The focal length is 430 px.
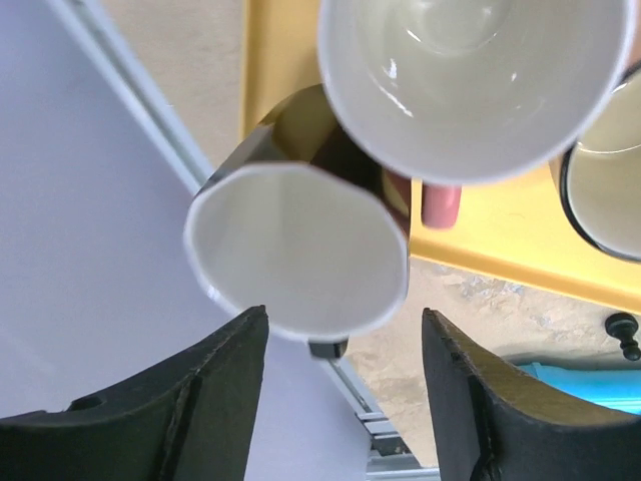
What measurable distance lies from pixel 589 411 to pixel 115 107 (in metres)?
0.305

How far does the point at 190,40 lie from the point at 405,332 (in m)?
0.247

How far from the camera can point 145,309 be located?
285 mm

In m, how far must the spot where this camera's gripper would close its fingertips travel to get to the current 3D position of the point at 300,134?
0.066

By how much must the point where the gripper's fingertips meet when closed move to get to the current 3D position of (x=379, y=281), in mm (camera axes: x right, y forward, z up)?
(14, 12, 10)

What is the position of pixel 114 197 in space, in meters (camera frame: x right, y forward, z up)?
(-0.128, 0.284, 0.027)

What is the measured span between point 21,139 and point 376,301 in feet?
0.693

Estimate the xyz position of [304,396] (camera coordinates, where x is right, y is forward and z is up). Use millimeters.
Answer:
(-14, 408, -147)

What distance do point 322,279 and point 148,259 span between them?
0.172 m

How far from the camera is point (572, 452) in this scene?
43 mm

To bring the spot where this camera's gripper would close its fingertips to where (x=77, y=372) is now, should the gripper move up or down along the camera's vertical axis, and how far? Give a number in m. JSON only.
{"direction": "down", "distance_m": 0.044}

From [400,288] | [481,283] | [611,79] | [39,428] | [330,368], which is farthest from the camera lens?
[330,368]

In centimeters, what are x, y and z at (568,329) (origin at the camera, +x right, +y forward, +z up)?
(18.4, 29.9, -6.6)

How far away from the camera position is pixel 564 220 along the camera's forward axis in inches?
9.59

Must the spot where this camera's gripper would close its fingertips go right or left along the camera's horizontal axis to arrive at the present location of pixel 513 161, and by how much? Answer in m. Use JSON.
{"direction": "right", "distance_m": 0.052}

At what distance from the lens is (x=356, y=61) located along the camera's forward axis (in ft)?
0.414

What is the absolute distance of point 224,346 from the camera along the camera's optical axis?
0.345 ft

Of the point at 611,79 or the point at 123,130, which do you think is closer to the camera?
the point at 611,79

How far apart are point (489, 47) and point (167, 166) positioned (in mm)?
219

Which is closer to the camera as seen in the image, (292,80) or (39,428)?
(39,428)

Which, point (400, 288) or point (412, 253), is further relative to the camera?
point (412, 253)

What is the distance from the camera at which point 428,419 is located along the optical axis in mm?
410

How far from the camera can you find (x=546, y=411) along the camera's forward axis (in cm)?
6.1

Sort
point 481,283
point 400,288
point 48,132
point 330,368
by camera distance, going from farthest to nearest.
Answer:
point 330,368 > point 481,283 > point 48,132 > point 400,288

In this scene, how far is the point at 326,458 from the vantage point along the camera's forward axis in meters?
0.422

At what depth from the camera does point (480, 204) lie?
0.250 m

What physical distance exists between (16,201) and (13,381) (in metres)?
0.088
